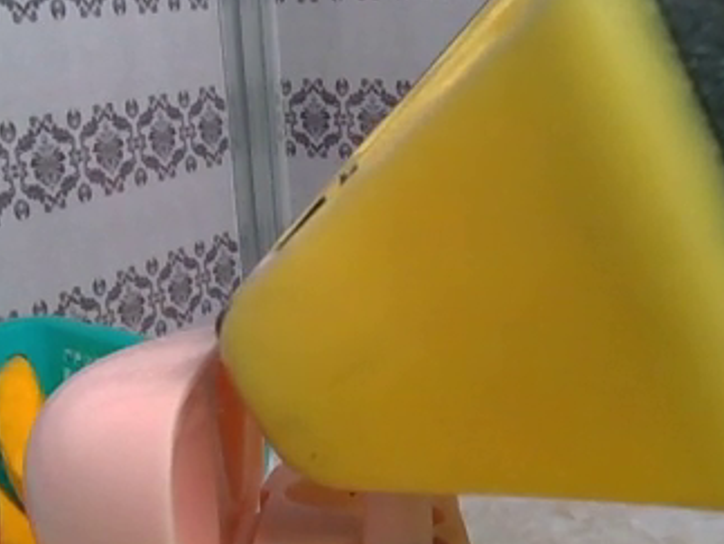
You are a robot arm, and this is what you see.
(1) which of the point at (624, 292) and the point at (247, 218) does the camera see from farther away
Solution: The point at (247, 218)
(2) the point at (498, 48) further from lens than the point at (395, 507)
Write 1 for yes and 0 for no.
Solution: 0
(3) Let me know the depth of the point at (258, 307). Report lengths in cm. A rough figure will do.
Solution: Approximately 6 cm
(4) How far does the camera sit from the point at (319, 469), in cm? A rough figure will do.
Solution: Approximately 7 cm
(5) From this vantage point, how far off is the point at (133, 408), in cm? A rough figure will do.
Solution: Approximately 7 cm
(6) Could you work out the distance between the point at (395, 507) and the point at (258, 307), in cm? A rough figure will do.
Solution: Approximately 2 cm
